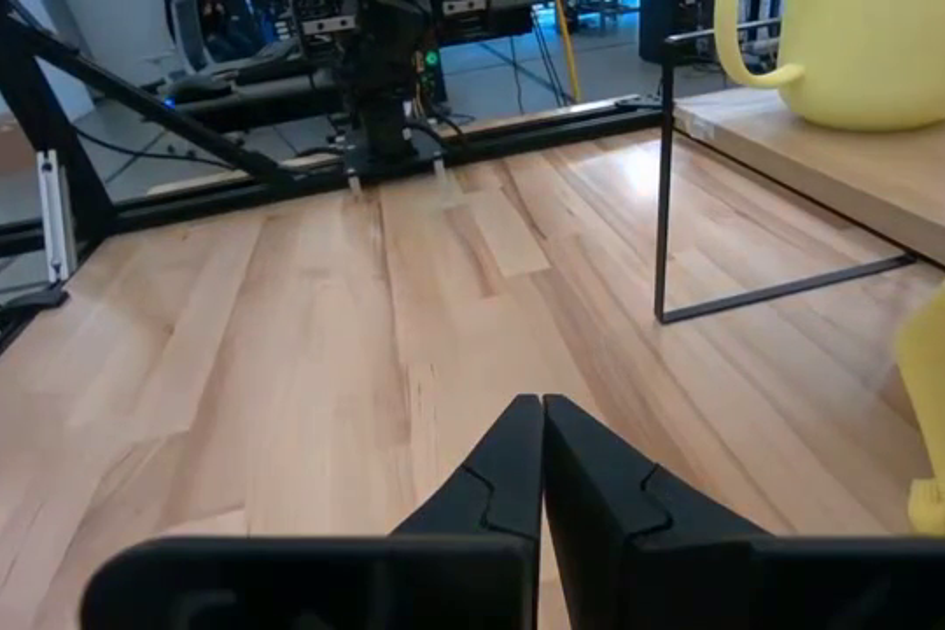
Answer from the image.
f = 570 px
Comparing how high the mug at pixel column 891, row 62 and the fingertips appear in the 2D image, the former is higher.
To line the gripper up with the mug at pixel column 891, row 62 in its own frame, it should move 14.2 cm to the right and 7.2 cm up.
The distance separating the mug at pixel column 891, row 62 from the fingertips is 21.2 cm.
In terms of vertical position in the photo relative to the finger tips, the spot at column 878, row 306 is further up.
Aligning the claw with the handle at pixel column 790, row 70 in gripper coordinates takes 11.3 cm to the right and 7.0 cm up.
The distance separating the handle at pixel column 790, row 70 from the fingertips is 20.8 cm.
